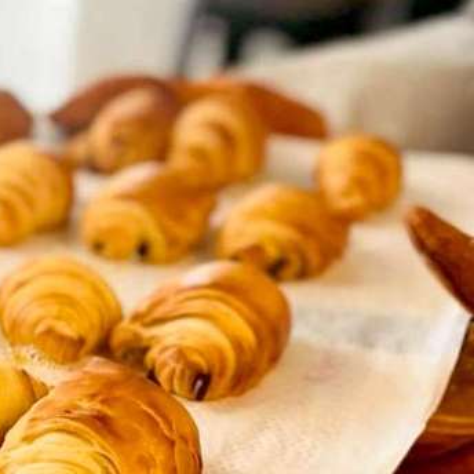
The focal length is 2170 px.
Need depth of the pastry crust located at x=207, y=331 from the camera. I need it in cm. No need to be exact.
The pastry crust located at x=207, y=331 sits about 102cm away.
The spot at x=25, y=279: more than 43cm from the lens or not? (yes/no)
yes
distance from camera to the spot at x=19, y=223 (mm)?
It's about 1204mm away.
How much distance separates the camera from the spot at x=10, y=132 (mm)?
The spot at x=10, y=132 sits about 1372mm away.
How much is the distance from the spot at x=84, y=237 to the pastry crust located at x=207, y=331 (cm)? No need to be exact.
That's roughly 20cm.
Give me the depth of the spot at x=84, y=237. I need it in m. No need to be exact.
Estimated at 1.21m.
